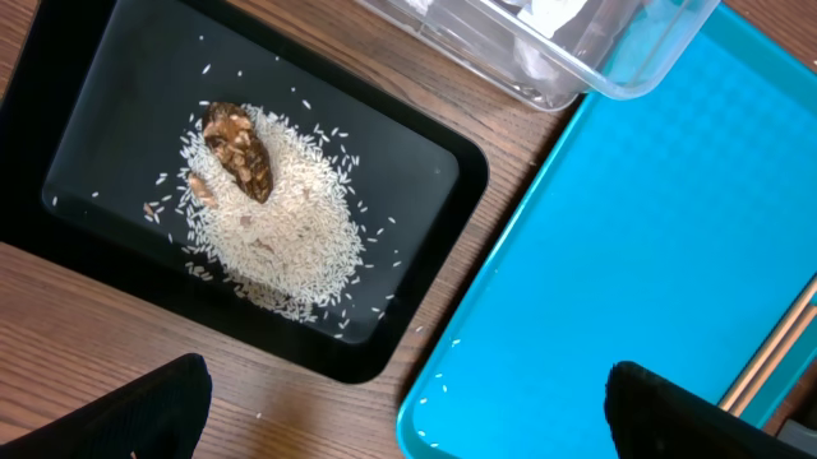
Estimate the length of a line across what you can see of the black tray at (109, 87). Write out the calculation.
Actual span ≈ 20.1 cm
Opposite edges: (173, 310), (286, 38)
Apparent span = √((286 - 173)² + (310 - 38)²) = 295 px
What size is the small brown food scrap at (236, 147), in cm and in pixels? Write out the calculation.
Actual span ≈ 6.9 cm
Opposite edges: (213, 104), (265, 200)
Apparent span = √((265 - 213)² + (200 - 104)²) = 109 px
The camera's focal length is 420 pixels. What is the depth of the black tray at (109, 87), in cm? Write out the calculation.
Depth = focal length · actual span / apparent span = 420 · 20.1 / 295 = 28.6 cm
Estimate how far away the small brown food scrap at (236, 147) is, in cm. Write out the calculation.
Depth = focal length · actual span / apparent span = 420 · 6.9 / 109 = 26.6 cm
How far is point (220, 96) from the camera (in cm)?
27.2
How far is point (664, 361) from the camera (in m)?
0.36
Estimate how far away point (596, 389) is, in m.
0.35
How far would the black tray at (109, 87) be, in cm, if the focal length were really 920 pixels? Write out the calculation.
Depth = focal length · actual span / apparent span = 920 · 20.1 / 295 = 62.7 cm
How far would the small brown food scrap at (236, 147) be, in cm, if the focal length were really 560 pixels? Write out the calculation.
Depth = focal length · actual span / apparent span = 560 · 6.9 / 109 = 35.4 cm
